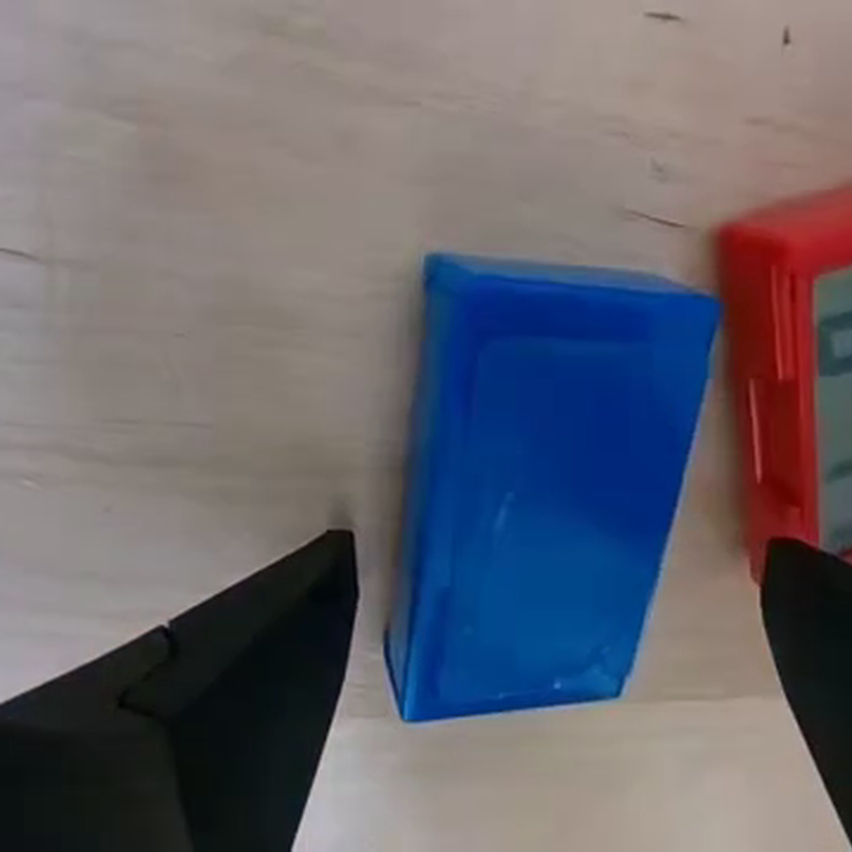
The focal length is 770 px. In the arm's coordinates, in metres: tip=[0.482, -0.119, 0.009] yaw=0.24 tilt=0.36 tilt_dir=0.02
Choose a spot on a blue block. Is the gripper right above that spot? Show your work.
Blue block: at (536, 483)
Spot straight below the gripper: (555, 567)
Gap right in the picture ≈ -0.007 m
Gap up in the picture ≈ 0.018 m
Picture right, in the arm's axes = (cos(yaw), sin(yaw)) = (cos(0.24), sin(0.24)) = (0.971, 0.238)
Picture up, in the arm's axes = (-sin(yaw), cos(yaw)) = (-0.238, 0.971)
Move = gap right × picture right + gap up × picture up = -0.007 × (0.971, 0.238) + 0.018 × (-0.238, 0.971) = (-0.011, 0.016) m
Goal = tip + move = (0.482, -0.119) + (-0.011, 0.016) = (0.471, -0.103) m
Distance to move = √((-0.011)² + 0.016²) = 0.019 m
Lined up (within 0.02 m)? 0.019 < 0.02, so yes
